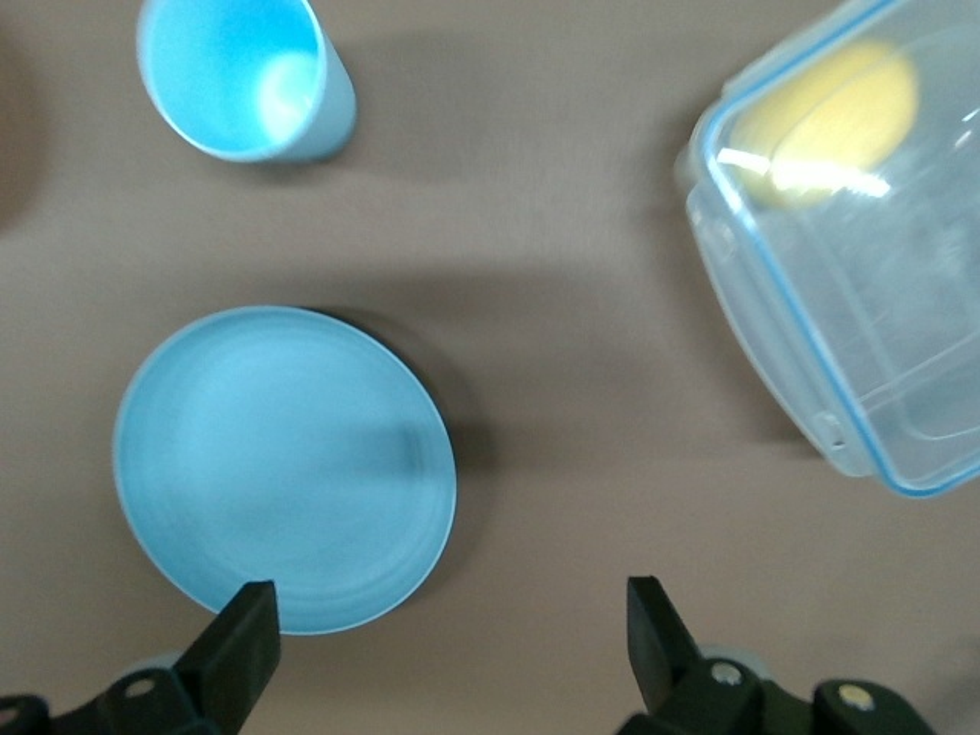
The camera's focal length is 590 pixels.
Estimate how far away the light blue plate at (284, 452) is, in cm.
34.1
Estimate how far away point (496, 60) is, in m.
0.306
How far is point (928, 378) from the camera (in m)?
0.257
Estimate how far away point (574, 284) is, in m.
0.328
